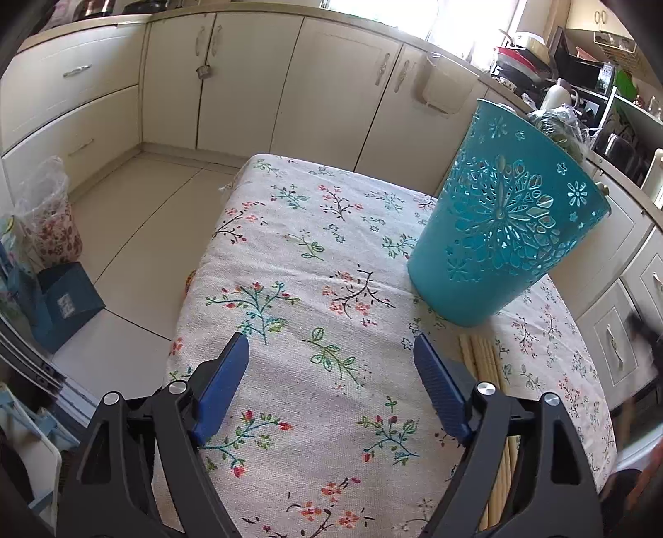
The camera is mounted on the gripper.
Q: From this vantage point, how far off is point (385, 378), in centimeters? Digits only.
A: 14.5
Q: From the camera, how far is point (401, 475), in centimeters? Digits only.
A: 10.2
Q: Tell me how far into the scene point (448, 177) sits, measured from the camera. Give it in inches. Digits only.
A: 6.8
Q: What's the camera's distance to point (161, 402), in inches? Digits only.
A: 2.3
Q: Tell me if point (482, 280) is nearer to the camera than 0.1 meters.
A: nope
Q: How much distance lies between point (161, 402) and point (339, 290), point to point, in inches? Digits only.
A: 5.5
